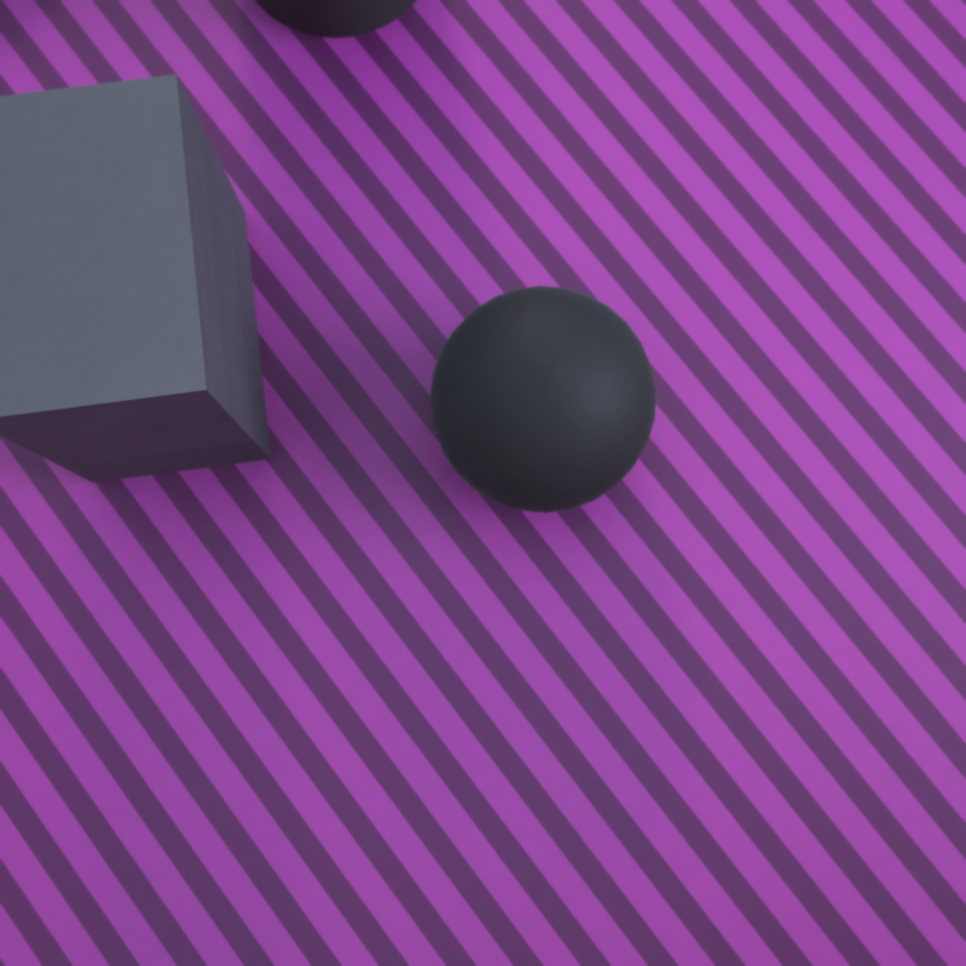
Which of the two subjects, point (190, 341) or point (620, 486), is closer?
point (190, 341)

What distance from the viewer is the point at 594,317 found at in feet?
0.671

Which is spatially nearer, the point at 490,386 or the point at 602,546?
the point at 490,386

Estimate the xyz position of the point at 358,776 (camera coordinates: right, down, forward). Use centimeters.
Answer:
(-2.5, 5.8, 22.7)

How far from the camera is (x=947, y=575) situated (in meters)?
0.234

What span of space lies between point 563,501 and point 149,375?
0.076 meters

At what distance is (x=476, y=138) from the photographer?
0.823ft

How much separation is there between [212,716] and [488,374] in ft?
0.297

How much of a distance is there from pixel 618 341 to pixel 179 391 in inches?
3.01

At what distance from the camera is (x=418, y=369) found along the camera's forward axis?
24.2 cm

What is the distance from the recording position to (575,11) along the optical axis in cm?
25.6

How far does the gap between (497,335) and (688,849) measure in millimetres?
107

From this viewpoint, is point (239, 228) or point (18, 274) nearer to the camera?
point (18, 274)

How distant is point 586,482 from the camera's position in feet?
0.676

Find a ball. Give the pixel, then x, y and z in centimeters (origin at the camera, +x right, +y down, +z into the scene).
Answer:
(543, 399), at (1.0, -1.4, 19.7)

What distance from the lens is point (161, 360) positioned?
18.4 centimetres

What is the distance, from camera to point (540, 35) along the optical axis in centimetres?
25.5

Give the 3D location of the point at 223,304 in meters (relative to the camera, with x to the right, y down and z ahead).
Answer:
(-0.047, -0.032, 0.208)
